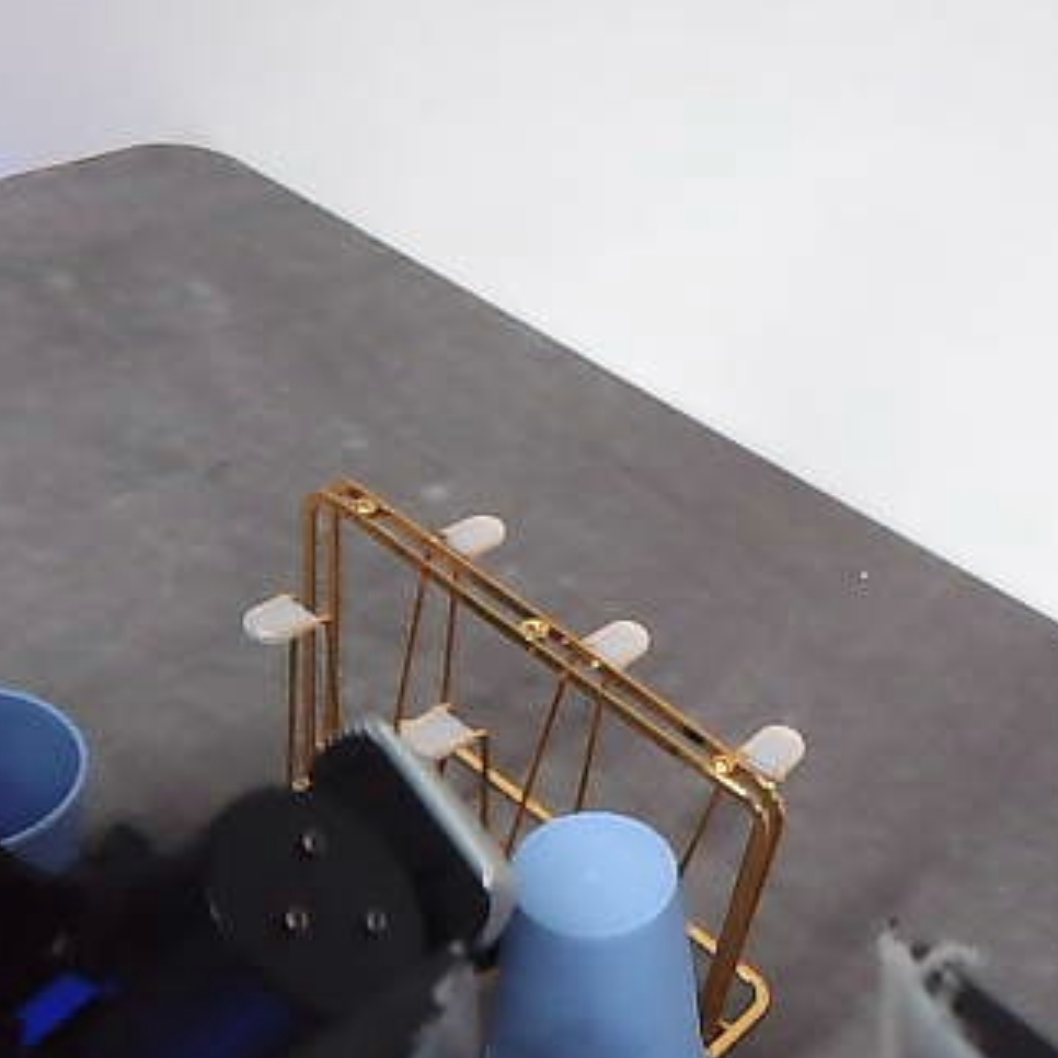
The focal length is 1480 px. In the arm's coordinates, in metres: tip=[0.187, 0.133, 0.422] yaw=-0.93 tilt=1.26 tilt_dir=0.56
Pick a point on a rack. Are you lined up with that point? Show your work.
Rack: pixel (537, 625)
Spot straight below the gripper: below the picture
Offset right in the picture: about -0.005 m
Offset up in the picture: about 0.332 m
Picture right, in the arm's axes = (cos(yaw), sin(yaw)) = (cos(-0.93), sin(-0.93)) = (0.598, -0.802)
Picture up, in the arm's axes = (-sin(yaw), cos(yaw)) = (0.802, 0.598)
Move = offset right * picture right + offset up * picture up = -0.005 * (0.598, -0.802) + 0.332 * (0.802, 0.598) = (0.263, 0.203) m
Goal = tip + move = (0.187, 0.133) + (0.263, 0.203) = (0.450, 0.336) m
Distance to move = sqrt(0.263^2 + 0.203^2) = 0.332 m
Lined up (within 0.02 m)? 0.332 >= 0.02, so no
